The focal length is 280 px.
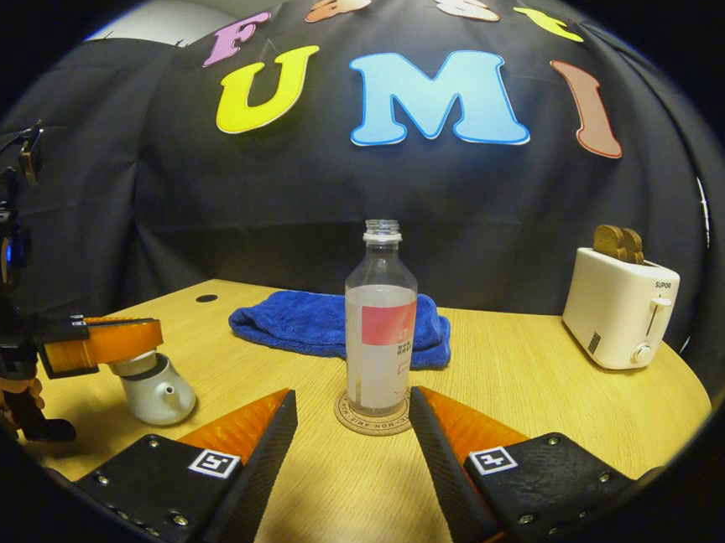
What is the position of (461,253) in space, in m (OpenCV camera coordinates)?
(0.183, -0.039, 0.469)

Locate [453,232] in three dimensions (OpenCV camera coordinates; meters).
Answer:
(0.167, -0.082, 0.464)

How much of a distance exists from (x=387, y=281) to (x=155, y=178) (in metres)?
0.872

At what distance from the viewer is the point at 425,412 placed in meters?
0.110

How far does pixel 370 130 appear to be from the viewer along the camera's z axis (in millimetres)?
466

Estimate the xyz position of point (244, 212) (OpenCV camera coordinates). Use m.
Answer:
(-0.295, -0.171, 0.609)

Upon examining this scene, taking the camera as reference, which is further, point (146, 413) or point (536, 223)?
point (536, 223)

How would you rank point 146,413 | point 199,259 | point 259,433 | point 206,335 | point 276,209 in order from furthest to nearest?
point 199,259 > point 276,209 > point 206,335 > point 146,413 > point 259,433

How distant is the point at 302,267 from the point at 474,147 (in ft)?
1.504

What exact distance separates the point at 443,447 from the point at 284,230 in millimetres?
574

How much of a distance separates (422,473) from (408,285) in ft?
0.555

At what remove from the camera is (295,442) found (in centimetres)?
17.8

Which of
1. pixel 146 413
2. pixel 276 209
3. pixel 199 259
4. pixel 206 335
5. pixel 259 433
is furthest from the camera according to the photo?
pixel 199 259

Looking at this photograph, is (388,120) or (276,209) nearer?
(388,120)

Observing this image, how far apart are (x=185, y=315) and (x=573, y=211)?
779mm

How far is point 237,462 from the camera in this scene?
6.0 centimetres

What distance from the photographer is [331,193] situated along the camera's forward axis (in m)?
0.523

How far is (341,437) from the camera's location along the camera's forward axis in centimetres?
18.7

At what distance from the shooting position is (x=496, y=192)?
41.9 cm

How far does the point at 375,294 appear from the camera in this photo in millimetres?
180

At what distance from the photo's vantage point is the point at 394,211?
491 millimetres

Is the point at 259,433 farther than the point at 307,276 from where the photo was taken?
No

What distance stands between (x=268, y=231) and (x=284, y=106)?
1.153 feet
